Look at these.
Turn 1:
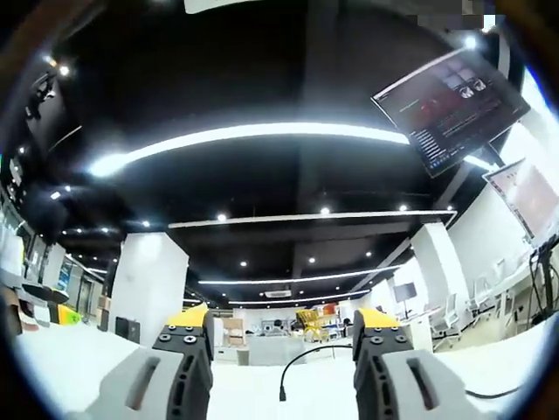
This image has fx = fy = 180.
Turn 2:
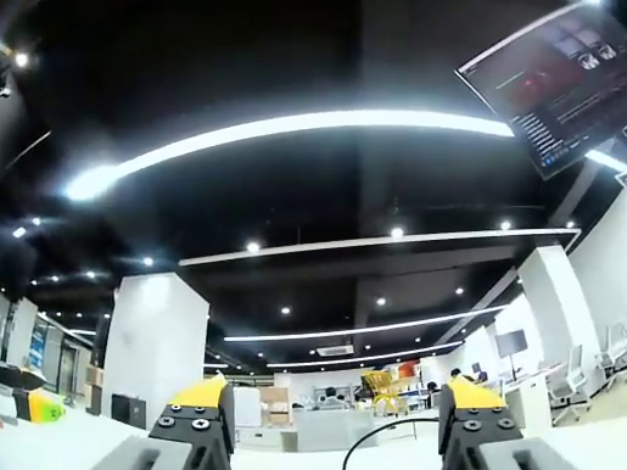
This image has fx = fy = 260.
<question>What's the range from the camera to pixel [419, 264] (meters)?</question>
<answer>3.6</answer>
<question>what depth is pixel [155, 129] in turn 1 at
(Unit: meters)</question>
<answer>1.8</answer>
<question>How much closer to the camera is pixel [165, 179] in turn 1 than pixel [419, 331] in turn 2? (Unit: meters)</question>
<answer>2.5</answer>
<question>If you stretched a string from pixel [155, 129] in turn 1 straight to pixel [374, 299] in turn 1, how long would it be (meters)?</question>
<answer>6.9</answer>
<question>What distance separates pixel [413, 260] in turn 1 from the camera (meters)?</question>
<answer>5.0</answer>
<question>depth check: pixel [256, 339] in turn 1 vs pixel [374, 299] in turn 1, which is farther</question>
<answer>pixel [374, 299] in turn 1</answer>
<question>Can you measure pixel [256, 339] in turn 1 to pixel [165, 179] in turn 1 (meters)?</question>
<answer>2.7</answer>
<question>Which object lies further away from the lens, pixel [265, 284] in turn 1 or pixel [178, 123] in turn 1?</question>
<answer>pixel [265, 284] in turn 1</answer>
